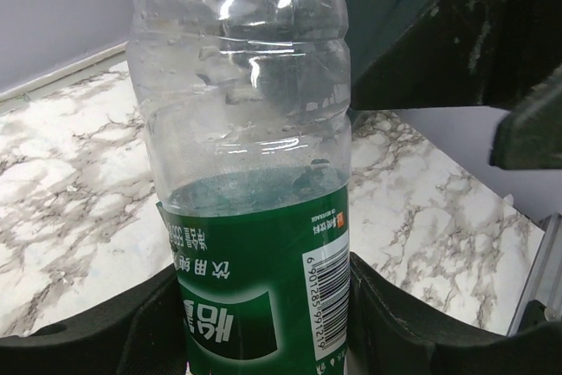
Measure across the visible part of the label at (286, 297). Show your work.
Physical span: about 4.5 cm
Edge pixels: (184, 309), (348, 290)
Span in pixels = sqrt((348 - 184)^2 + (309 - 290)^2) = 165 px
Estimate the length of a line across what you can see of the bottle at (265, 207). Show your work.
Physical span: about 5.0 cm
Edge pixels: (159, 207), (347, 207)
Span in pixels = 347 - 159 = 188 px
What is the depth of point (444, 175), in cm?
66.6
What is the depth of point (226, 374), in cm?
9.8
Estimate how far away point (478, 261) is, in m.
0.589
